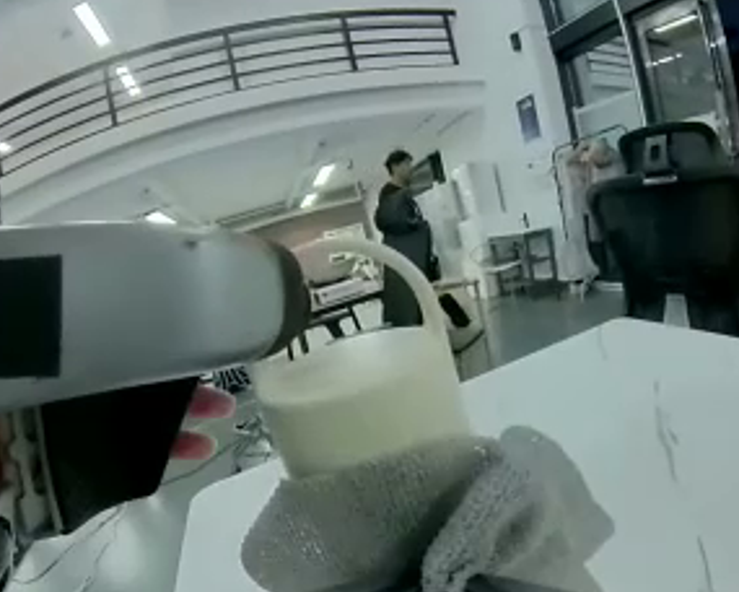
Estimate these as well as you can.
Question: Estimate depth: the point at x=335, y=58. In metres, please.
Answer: Around 4.217 metres.

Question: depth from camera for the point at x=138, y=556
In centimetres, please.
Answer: It's 153.6 centimetres away.

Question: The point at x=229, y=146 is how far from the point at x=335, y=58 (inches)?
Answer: It comes to 59.5 inches.

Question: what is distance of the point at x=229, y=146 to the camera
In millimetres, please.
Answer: Its depth is about 3905 millimetres.

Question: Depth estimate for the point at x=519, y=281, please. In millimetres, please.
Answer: Around 4279 millimetres.

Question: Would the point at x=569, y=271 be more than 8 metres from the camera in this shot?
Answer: No

